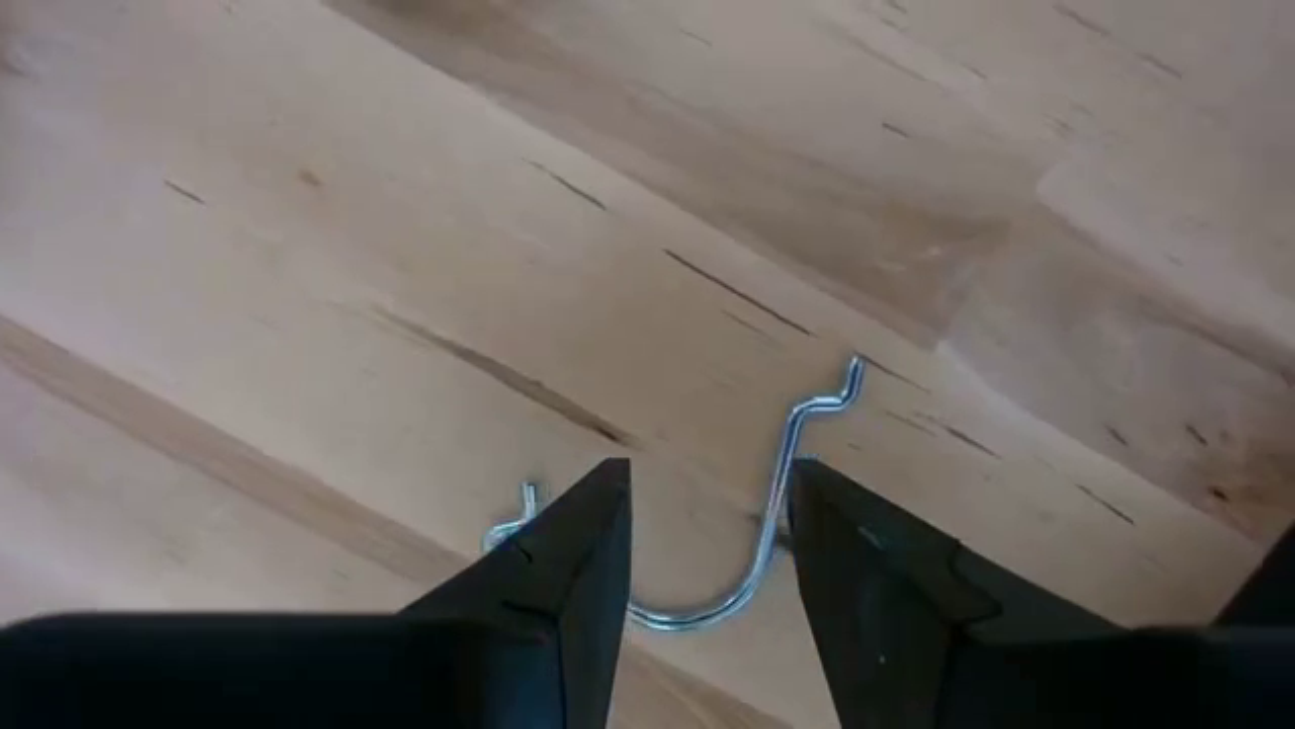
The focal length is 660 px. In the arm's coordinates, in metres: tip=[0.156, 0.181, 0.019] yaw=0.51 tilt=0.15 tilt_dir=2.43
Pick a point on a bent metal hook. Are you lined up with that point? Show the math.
Bent metal hook: pixel (769, 515)
Where the gripper would land: (707, 424)
Offset right in the picture ≈ 0.014 m
Offset up in the picture ≈ -0.020 m
Picture right, in the arm's axes = (cos(yaw), sin(yaw)) = (cos(0.51), sin(0.51)) = (0.873, 0.488)
Picture up, in the arm's axes = (-sin(yaw), cos(yaw)) = (-0.488, 0.873)
Move = offset right × picture right + offset up × picture up = 0.014 × (0.873, 0.488) + (-0.020) × (-0.488, 0.873) = (0.022, -0.011) m
Goal = tip + move = (0.156, 0.181) + (0.022, -0.011) = (0.178, 0.170) m
Distance to move = √(0.022² + (-0.011)²) = 0.025 m
Lined up (within 0.02 m)? 0.025 ≥ 0.02, so no
